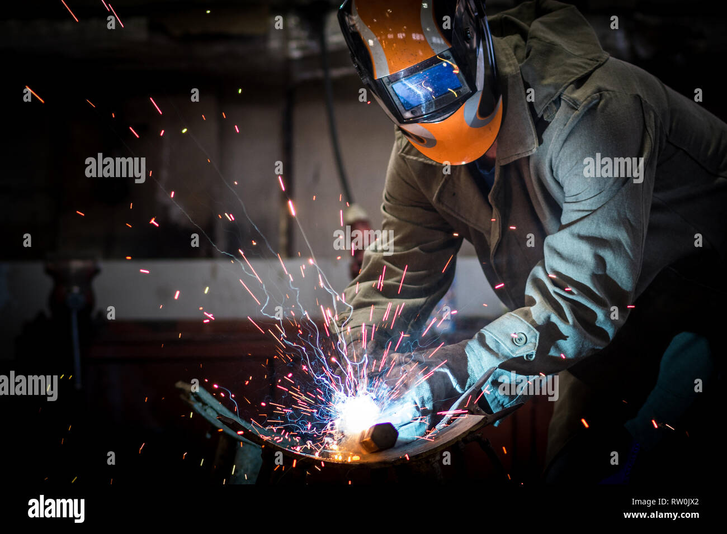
How wide is the jacket cuff @ (498, 353), so I know how far to open the claw (m)? Tell me briefly.
Answer: The jacket cuff @ (498, 353): about 0.129 m.
how long is the thing, the dark visor lens @ (428, 87)
Give it in m. Tell me briefly.
Answer: Best guess, 0.105 m.
